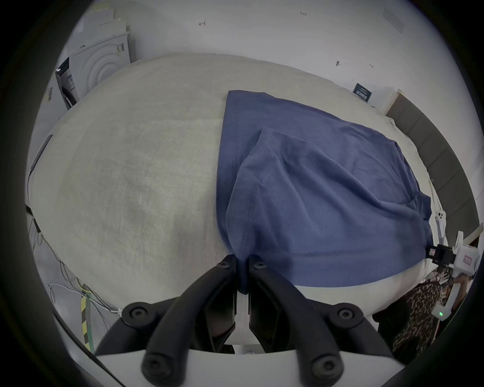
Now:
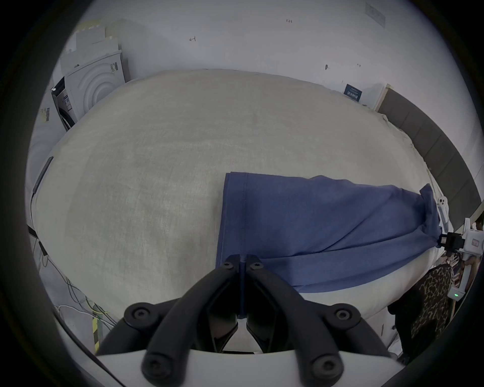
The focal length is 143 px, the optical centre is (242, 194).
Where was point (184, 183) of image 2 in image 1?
[169, 160]
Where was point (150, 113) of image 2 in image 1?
[149, 92]
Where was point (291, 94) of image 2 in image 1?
[296, 84]
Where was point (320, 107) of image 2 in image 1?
[325, 100]
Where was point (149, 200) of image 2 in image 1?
[132, 175]
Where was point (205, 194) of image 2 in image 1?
[187, 172]
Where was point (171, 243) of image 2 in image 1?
[147, 220]
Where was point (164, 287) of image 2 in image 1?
[135, 265]
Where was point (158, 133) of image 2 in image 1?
[152, 111]
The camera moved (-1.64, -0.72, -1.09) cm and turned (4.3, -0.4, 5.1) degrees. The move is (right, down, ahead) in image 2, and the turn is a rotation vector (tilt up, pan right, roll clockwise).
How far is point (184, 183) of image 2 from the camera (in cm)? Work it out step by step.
Match in image 1: (169, 160)
Lens distortion: too large to triangulate
Estimated depth ≈ 16.0 cm
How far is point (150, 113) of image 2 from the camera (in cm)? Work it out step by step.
Match in image 1: (149, 92)
Lens distortion: too large to triangulate
Estimated depth ≈ 26.0 cm
